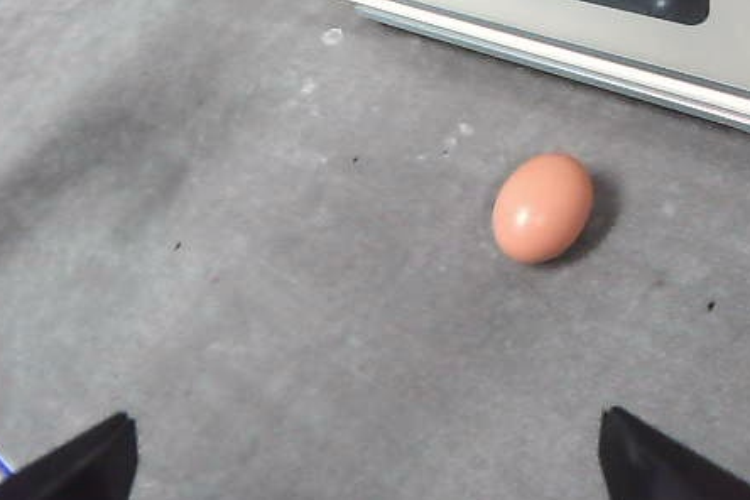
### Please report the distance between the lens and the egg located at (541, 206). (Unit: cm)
35.6 cm

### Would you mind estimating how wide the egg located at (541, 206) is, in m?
0.056 m

